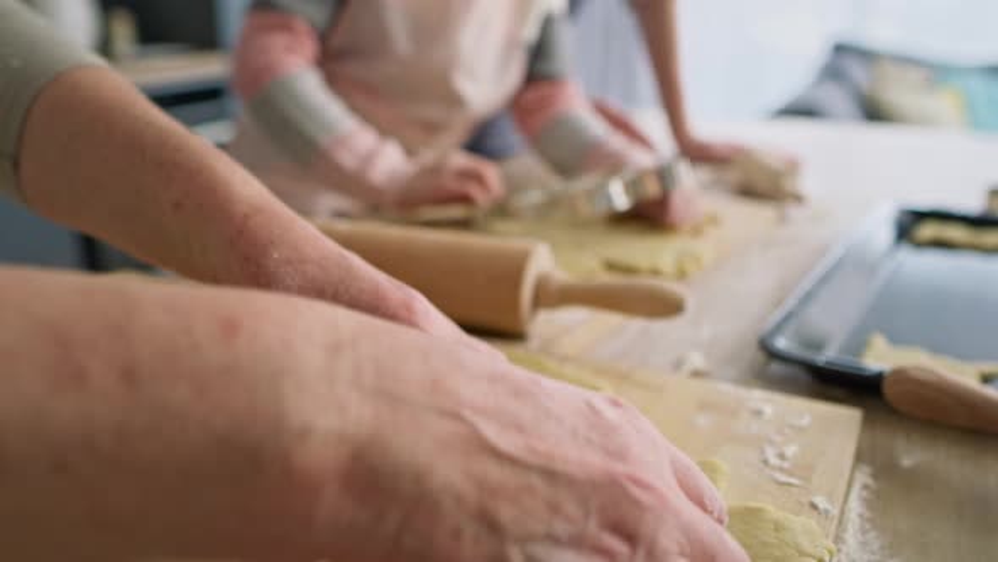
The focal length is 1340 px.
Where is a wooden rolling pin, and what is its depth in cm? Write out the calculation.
Pixel: (493, 276)
Edges: (320, 229), (682, 310)
Apparent span = sqrt((682 - 320)^2 + (310 - 229)^2) = 371 px
True span ≈ 27.1 cm
Depth = focal length * true span / apparent span = 1340 * 27.1 / 371 = 97.9 cm
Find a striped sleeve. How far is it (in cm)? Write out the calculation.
Pixel: (569, 112)
Edges: (533, 46), (601, 168)
Apparent span = sqrt((601 - 533)^2 + (168 - 46)^2) = 140 px
True span ≈ 14.1 cm
Depth = focal length * true span / apparent span = 1340 * 14.1 / 140 = 135.0 cm
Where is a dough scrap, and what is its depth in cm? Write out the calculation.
Pixel: (616, 246)
Edges: (482, 227), (714, 258)
Apparent span = sqrt((714 - 482)^2 + (258 - 227)^2) = 234 px
True span ≈ 20.7 cm
Depth = focal length * true span / apparent span = 1340 * 20.7 / 234 = 118.5 cm
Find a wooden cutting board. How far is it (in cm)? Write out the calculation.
Pixel: (740, 434)
Edges: (506, 349), (848, 474)
Apparent span = sqrt((848 - 506)^2 + (474 - 349)^2) = 364 px
True span ≈ 23.5 cm
Depth = focal length * true span / apparent span = 1340 * 23.5 / 364 = 86.5 cm
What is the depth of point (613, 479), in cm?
65.4
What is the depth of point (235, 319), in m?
0.59
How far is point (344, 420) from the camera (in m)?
0.60
